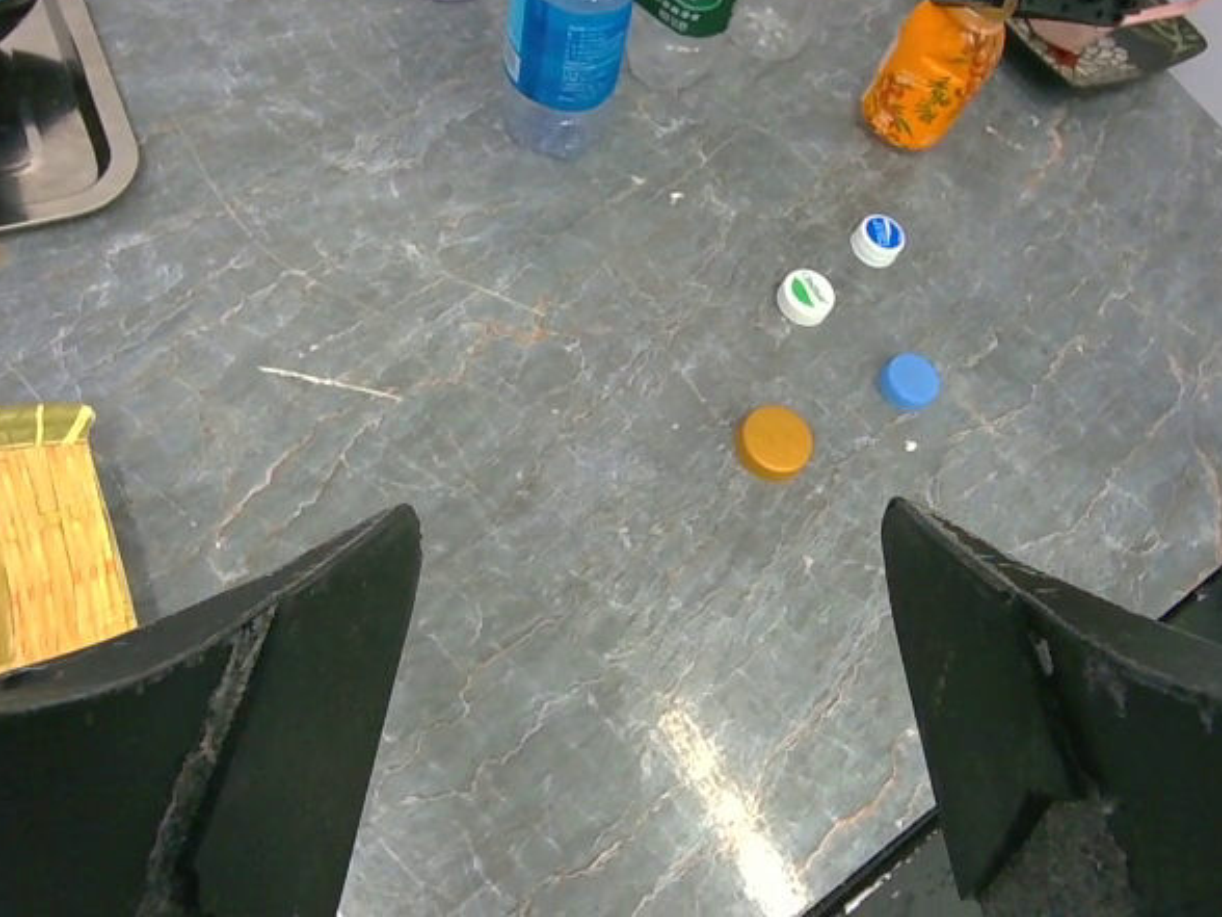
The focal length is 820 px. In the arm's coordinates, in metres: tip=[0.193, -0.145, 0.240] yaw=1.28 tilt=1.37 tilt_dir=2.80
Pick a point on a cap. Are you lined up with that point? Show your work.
Cap: pixel (776, 443)
Where the gripper would land if lowered straight down: (534, 707)
Offset right in the image ~ 0.114 m
Offset up in the image ~ 0.133 m
Image right, in the arm's axes = (cos(yaw), sin(yaw)) = (cos(1.28), sin(1.28)) = (0.287, 0.958)
Image up, in the arm's axes = (-sin(yaw), cos(yaw)) = (-0.958, 0.287)
Move = offset right * image right + offset up * image up = 0.114 * (0.287, 0.958) + 0.133 * (-0.958, 0.287) = (-0.095, 0.147) m
New position = tip + move = (0.193, -0.145) + (-0.095, 0.147) = (0.098, 0.002) m
Distance to move = sqrt((-0.095)**2 + 0.147**2) = 0.175 m
Lined up (within 0.02 m)? 0.175 >= 0.02, so no
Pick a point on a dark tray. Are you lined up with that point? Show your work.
Dark tray: pixel (59, 142)
Where the gripper would land if lowered straight down: (534, 707)
Offset right in the image ~ -0.262 m
Offset up in the image ~ 0.264 m
Image right, in the arm's axes = (cos(yaw), sin(yaw)) = (cos(1.28), sin(1.28)) = (0.287, 0.958)
Image up, in the arm's axes = (-sin(yaw), cos(yaw)) = (-0.958, 0.287)
Move = offset right * image right + offset up * image up = -0.262 * (0.287, 0.958) + 0.264 * (-0.958, 0.287) = (-0.328, -0.175) m
New position = tip + move = (0.193, -0.145) + (-0.328, -0.175) = (-0.135, -0.320) m
Distance to move = sqrt((-0.328)**2 + (-0.175)**2) = 0.372 m
Lined up (within 0.02 m)? 0.372 >= 0.02, so no
